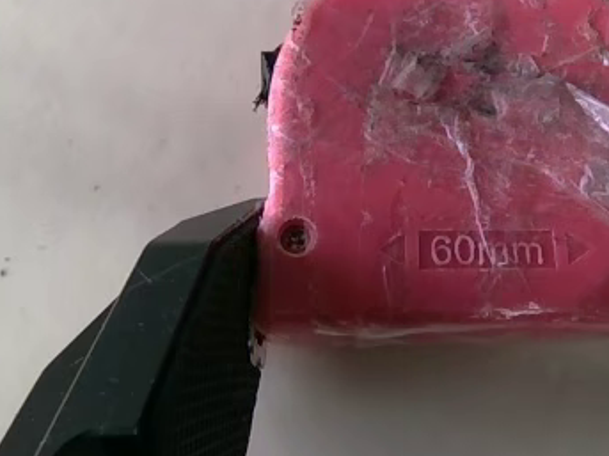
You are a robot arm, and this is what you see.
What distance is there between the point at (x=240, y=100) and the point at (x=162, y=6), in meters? I'd say 0.022 m.
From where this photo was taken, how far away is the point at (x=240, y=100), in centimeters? About 10.6 cm.
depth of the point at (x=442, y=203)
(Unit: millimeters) Close to 88 mm.
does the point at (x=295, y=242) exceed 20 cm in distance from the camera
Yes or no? no
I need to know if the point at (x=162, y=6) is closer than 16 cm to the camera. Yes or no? yes
